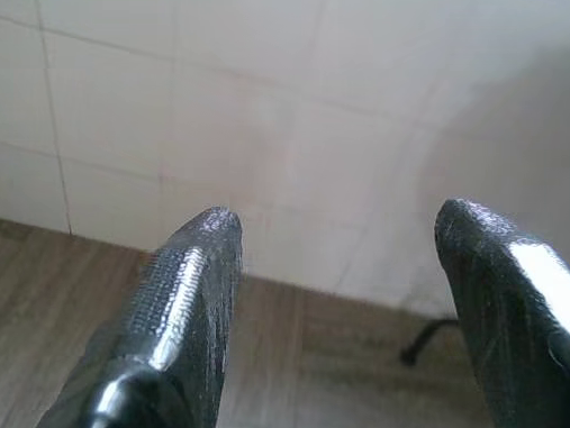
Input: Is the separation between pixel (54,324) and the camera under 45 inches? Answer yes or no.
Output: yes
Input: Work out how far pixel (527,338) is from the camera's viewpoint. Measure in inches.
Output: 2.5
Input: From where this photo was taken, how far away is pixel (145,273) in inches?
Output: 2.8
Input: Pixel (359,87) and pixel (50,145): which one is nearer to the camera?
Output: pixel (359,87)
